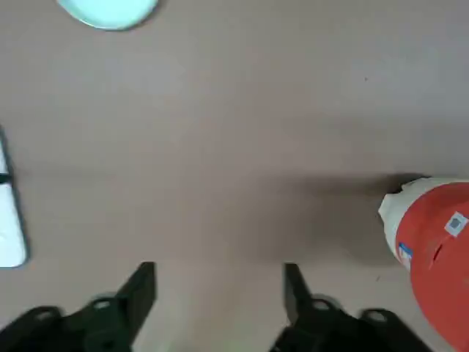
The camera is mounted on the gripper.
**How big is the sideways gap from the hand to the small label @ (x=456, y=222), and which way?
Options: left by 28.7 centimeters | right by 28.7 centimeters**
right by 28.7 centimeters

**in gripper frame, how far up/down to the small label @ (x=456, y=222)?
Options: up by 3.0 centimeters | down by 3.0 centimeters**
down by 3.0 centimeters

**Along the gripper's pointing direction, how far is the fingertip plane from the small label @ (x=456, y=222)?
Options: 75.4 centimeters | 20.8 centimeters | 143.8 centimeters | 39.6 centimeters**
20.8 centimeters

